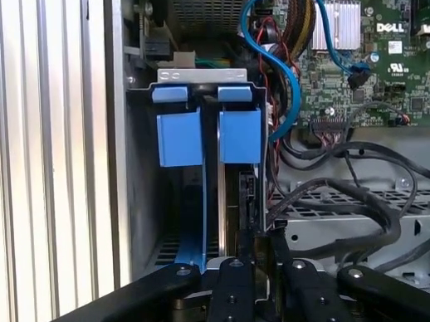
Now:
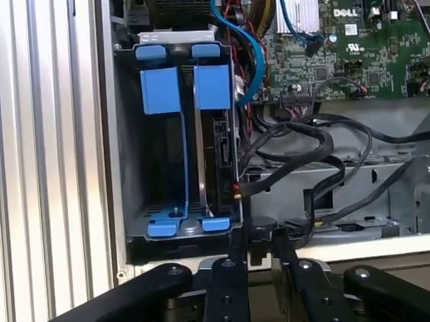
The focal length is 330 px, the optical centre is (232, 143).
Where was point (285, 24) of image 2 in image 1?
[322, 42]
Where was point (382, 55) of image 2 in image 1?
[428, 77]
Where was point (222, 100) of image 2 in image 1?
[251, 153]
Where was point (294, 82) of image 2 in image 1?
[327, 105]
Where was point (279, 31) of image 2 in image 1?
[314, 47]
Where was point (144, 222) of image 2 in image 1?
hidden
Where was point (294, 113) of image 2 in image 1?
[325, 140]
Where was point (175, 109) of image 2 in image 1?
[196, 163]
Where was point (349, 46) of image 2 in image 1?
[392, 66]
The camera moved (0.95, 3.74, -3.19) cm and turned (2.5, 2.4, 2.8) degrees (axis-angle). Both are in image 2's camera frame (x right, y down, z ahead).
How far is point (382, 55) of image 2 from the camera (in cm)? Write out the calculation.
Match in image 1: (428, 77)
Lens distortion: small
Corrected for the turn = (428, 77) rotated by (-2.5, -2.4, -2.8) degrees = (405, 84)
Parallax in y = 84 - 55 = 29 px
Pixels from centre = 84 - 143 = -59 px
Depth = (focal length * move down - pixels from centre * move ahead) / parallax = (330 * 3.74 - (-59) * (-3.19)) / 29 = (1234.2 - 188.21) / 29 = 1045.99 / 29 = 36.1 cm
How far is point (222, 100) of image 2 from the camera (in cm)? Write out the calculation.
Match in image 1: (251, 153)
Lens distortion: small
Corrected for the turn = (251, 153) rotated by (-2.5, -2.4, -2.8) degrees = (238, 167)
Parallax in y = 167 - 100 = 67 px
Pixels from centre = 167 - 143 = 24 px
Depth = (focal length * move down - pixels from centre * move ahead) / parallax = (330 * 3.74 - 24 * (-3.19)) / 67 = (1234.2 - (-76.56)) / 67 = 1310.76 / 67 = 19.6 cm
